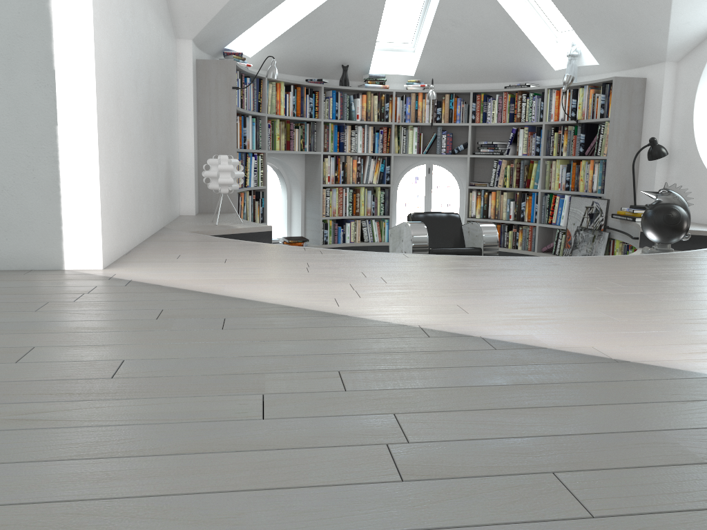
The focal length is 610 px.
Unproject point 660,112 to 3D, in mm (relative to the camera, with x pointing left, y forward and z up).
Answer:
(-2928, 5838, 1284)

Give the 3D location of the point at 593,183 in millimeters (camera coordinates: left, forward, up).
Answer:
(-2523, 6436, 667)

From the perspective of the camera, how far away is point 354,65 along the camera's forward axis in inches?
291

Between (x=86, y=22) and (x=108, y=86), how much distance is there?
0.33 meters

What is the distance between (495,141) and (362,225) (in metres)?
1.89

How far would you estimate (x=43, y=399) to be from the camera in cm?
129

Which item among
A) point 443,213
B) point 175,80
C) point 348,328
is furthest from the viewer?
point 443,213

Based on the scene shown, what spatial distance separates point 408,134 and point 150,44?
4187 millimetres

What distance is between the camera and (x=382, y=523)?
0.87 metres

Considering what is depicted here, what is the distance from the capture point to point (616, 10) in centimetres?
548

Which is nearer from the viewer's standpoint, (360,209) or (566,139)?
(566,139)

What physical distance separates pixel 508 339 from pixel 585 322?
14.4 inches

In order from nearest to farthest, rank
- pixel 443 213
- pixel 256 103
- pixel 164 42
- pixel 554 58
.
pixel 164 42
pixel 443 213
pixel 256 103
pixel 554 58

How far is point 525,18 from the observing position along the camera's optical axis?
21.7 feet

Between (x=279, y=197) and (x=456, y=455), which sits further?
(x=279, y=197)

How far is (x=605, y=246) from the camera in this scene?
601 centimetres

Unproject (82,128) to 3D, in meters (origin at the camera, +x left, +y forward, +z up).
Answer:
(1.18, 2.66, 0.51)

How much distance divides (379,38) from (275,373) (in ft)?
65.5

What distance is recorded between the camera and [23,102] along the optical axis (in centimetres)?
261

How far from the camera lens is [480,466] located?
41.0 inches

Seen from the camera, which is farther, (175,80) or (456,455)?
(175,80)

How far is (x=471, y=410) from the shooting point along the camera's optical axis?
1.27 metres

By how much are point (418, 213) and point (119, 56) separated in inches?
134
